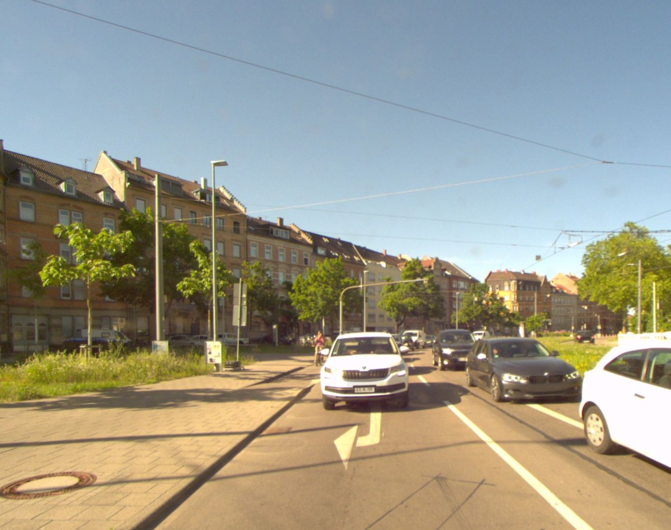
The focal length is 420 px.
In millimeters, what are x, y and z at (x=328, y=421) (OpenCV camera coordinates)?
(-127, 3092, 8055)

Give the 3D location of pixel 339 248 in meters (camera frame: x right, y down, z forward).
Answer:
(1.20, -2.75, 81.67)

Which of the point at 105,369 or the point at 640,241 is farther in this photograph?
the point at 640,241

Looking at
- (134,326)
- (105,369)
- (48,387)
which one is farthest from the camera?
(134,326)

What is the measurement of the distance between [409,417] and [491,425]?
5.57 ft

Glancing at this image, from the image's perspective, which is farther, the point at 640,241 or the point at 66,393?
the point at 640,241

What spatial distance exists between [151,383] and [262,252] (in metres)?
53.0

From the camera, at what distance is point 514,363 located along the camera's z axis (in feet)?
29.5

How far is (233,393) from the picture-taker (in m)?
12.2

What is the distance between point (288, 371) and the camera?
18.9 m

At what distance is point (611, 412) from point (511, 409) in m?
4.24

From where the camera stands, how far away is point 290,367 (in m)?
21.6

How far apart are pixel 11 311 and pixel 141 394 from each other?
133 feet

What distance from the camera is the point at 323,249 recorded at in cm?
7577

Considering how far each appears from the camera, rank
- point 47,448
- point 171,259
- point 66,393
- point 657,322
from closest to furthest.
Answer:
point 47,448 → point 66,393 → point 171,259 → point 657,322

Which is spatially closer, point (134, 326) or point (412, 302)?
point (134, 326)

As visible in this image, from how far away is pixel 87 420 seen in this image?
8.12 meters

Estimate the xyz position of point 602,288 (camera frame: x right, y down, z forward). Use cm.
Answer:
(3745, 315, 5574)

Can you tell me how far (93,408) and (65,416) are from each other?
860 mm

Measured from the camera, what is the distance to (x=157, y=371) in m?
14.8

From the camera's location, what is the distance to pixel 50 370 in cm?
1380

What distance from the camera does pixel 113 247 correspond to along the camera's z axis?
47.8 ft

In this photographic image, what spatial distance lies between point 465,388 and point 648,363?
8078 millimetres
